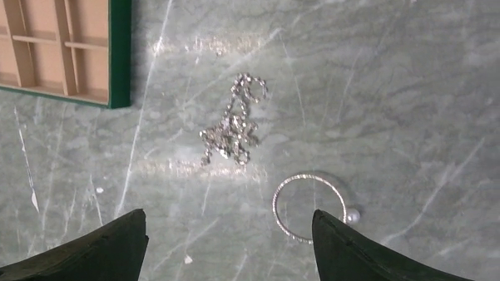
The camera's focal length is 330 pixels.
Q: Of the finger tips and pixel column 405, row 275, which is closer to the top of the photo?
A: the finger tips
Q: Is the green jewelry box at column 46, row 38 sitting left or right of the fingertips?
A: left
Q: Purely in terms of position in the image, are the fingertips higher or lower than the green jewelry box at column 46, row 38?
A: lower
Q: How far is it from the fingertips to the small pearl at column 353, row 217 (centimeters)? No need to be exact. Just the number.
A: 13
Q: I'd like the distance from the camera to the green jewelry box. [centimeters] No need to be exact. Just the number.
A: 27
